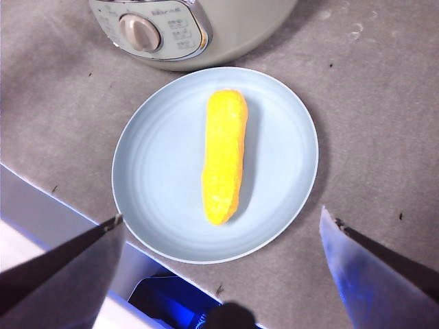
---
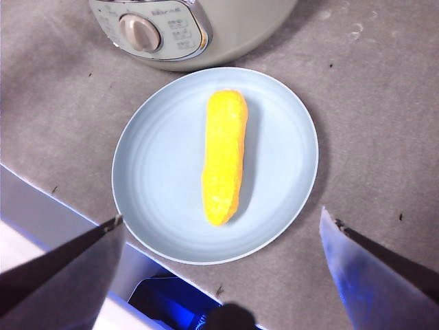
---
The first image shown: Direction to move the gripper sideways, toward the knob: left.
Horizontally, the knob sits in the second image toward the left.
